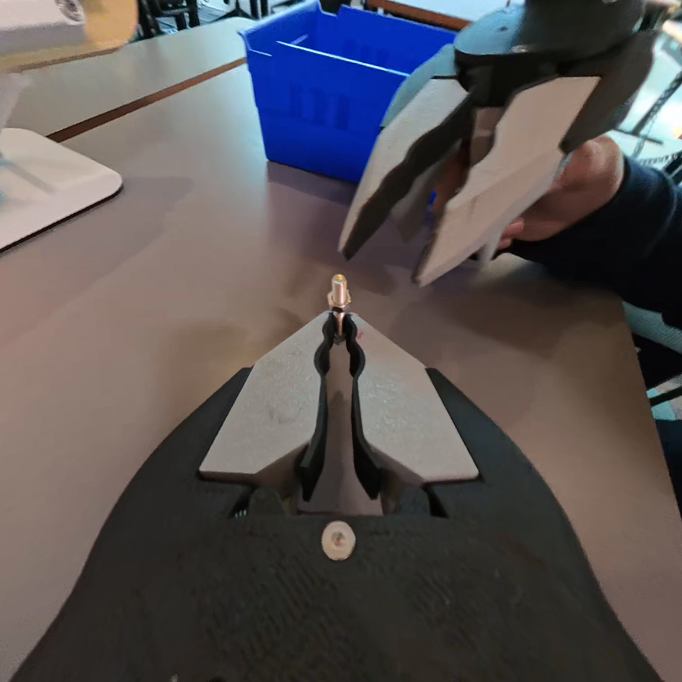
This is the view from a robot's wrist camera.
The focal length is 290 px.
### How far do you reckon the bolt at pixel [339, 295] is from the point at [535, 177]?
8.1 centimetres

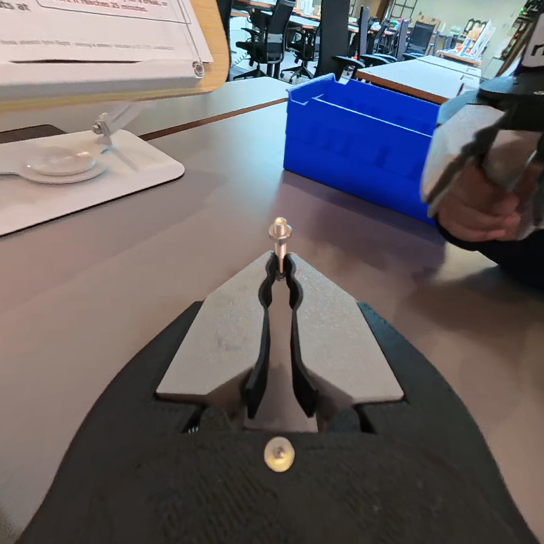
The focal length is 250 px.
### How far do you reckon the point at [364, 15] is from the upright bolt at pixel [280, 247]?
314.9 centimetres

